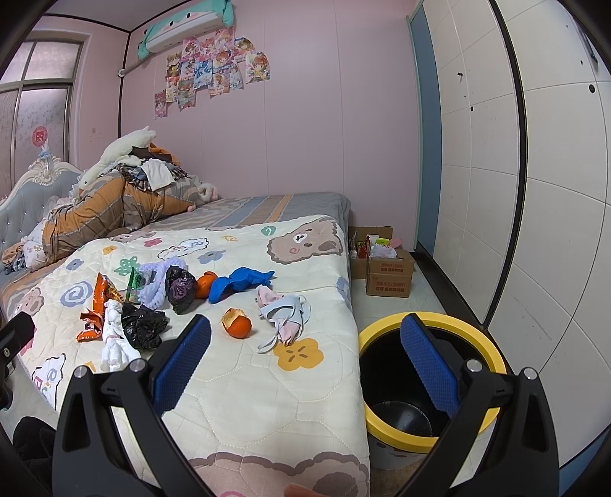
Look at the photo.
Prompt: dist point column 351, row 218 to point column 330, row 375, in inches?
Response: 65.9

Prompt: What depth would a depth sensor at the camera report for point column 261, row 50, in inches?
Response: 54.8

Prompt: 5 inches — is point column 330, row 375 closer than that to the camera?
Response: Nope

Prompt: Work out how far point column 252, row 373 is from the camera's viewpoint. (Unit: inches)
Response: 9.8

